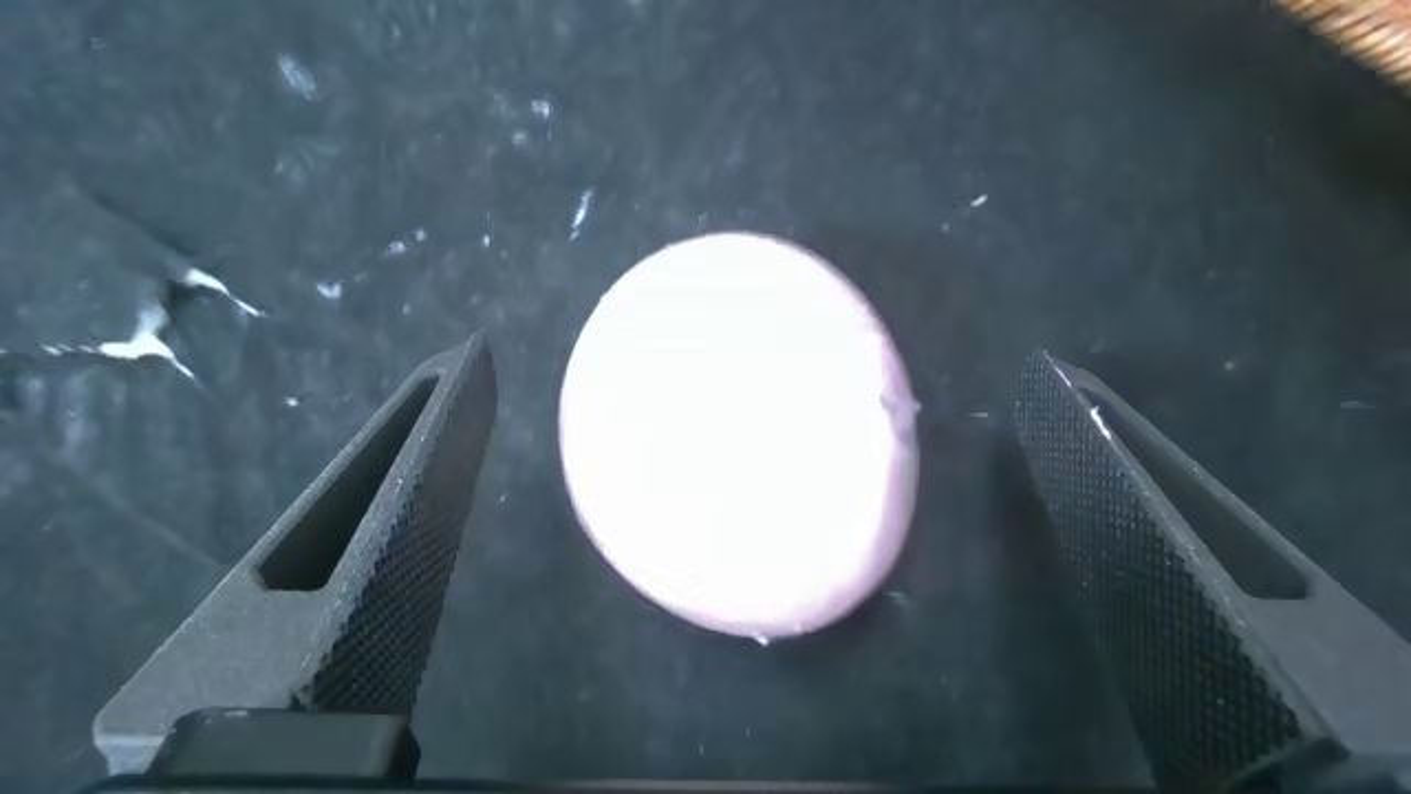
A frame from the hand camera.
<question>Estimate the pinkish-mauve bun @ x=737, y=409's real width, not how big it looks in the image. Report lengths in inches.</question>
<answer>2.2 in</answer>
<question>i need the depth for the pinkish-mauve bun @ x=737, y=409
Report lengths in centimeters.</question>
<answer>11.1 cm</answer>
